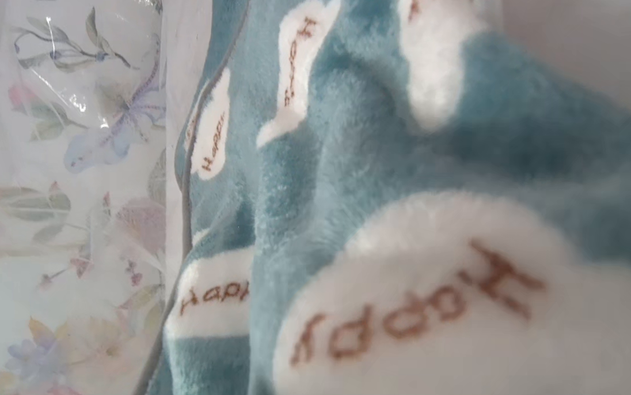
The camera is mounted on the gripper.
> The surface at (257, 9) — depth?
about 197 millimetres
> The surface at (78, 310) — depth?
about 555 millimetres
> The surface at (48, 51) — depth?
about 562 millimetres
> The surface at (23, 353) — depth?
about 519 millimetres
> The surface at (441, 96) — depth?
about 85 millimetres
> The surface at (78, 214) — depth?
about 566 millimetres
